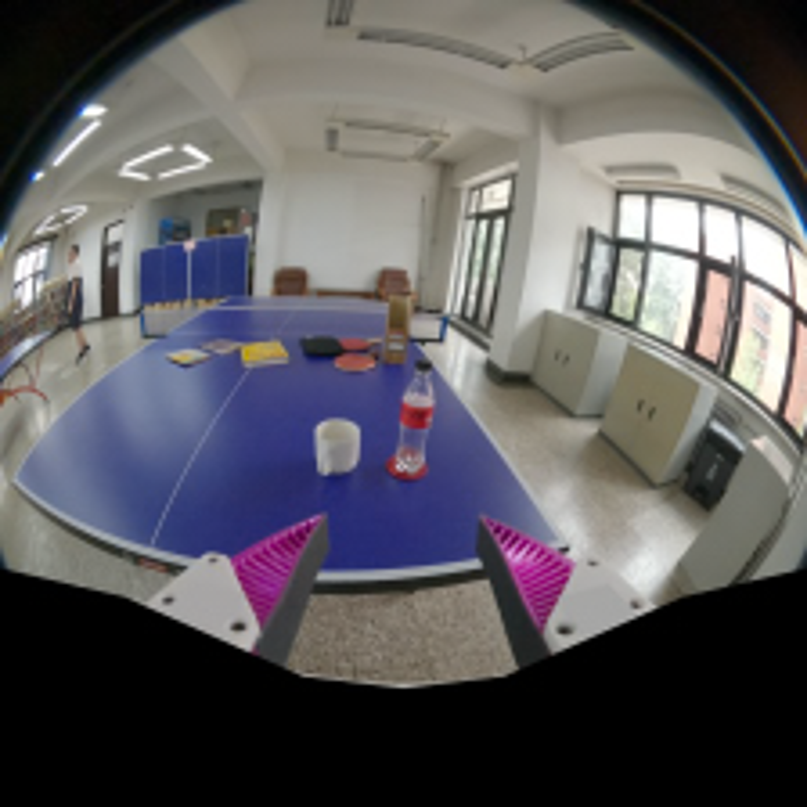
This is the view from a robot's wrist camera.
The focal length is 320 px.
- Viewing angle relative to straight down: 65°
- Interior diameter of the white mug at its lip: 82 mm
